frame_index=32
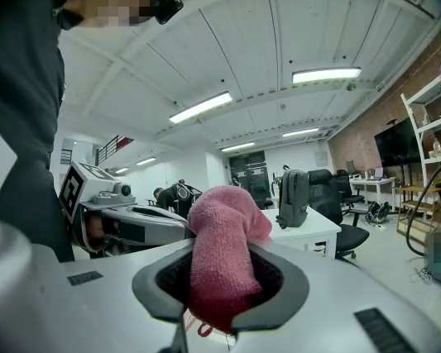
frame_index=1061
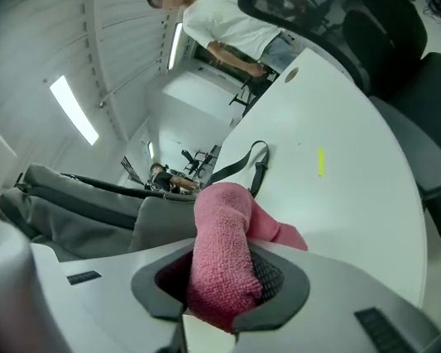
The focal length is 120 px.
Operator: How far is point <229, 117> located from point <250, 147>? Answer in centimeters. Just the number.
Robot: 340
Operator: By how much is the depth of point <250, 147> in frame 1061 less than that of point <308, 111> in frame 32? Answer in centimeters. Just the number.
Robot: 263
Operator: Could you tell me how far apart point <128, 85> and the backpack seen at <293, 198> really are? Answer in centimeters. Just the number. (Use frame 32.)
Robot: 276
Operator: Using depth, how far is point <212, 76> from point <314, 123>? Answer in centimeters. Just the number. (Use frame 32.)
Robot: 388
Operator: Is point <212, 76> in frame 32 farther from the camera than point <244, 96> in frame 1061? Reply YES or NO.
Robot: NO
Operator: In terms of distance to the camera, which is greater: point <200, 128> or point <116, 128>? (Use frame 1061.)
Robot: point <200, 128>
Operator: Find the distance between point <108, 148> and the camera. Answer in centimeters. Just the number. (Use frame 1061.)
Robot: 250
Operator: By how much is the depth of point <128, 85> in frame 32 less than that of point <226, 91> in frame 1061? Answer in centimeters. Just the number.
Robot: 220
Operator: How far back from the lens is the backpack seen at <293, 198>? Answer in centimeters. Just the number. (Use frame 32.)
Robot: 78
